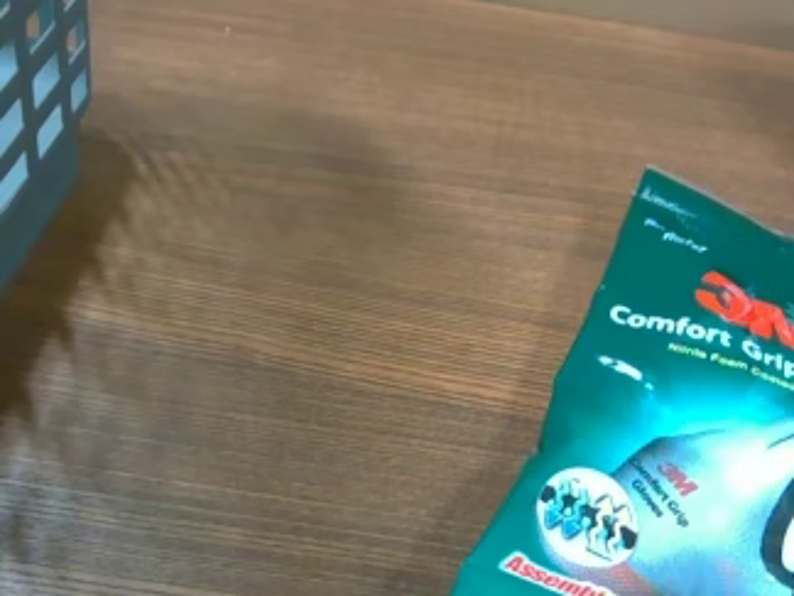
Give me the fingertip distance to the teal packet. Answer: 8.4 inches.
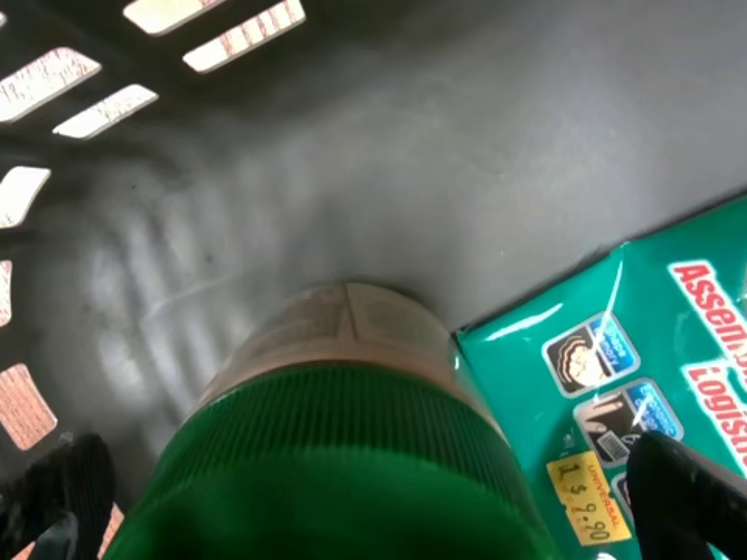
Give me the fingertip distance to the green packet. Answer: 3.1 inches.
